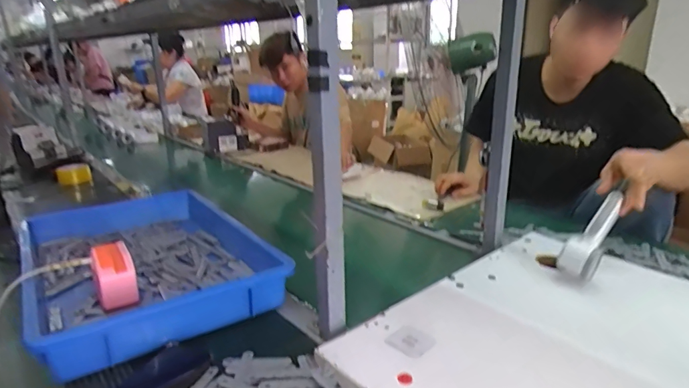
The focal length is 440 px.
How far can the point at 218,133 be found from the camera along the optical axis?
2.141 m

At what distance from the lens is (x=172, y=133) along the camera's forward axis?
2664 mm

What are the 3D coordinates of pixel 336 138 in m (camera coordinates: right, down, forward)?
(-0.010, -0.075, 0.592)

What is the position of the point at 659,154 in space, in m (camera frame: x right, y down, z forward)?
(0.603, -0.075, 0.840)

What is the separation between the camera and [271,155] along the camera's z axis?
2001 millimetres

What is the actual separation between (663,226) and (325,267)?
0.855 metres

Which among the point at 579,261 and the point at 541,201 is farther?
the point at 541,201

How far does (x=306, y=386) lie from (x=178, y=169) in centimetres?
229.0

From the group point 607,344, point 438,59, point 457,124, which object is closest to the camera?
point 607,344

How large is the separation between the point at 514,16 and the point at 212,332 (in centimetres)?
74.0

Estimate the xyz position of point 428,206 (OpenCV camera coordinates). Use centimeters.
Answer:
(23.0, 3.4, 120.3)

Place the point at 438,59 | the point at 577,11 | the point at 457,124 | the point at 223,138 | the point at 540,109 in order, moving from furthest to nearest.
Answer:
1. the point at 457,124
2. the point at 223,138
3. the point at 438,59
4. the point at 540,109
5. the point at 577,11

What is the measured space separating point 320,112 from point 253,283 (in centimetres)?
29.1

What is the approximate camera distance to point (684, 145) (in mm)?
976

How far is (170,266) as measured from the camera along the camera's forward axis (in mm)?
880

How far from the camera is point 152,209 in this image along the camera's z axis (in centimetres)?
111.7

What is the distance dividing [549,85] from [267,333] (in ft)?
3.411

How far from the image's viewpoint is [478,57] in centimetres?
183.6

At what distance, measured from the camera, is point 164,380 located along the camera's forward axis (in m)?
0.634

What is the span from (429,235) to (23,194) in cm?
127.7

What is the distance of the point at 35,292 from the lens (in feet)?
2.445

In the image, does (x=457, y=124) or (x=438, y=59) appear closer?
(x=438, y=59)
